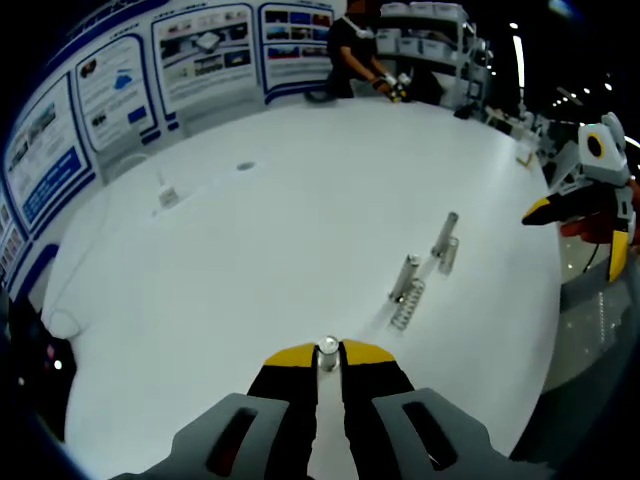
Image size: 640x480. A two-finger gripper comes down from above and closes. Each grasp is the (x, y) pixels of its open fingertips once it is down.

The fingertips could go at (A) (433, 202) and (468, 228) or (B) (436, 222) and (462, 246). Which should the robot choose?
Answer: B

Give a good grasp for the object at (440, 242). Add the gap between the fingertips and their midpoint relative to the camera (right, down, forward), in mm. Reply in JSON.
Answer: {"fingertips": [[429, 219], [467, 250]], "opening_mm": 60, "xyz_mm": [140, -12, 209]}

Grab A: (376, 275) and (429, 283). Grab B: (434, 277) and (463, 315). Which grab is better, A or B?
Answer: A

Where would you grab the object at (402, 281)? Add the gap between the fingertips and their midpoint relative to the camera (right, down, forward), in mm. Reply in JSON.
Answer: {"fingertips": [[400, 264], [421, 291]], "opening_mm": 32, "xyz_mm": [76, 29, 173]}

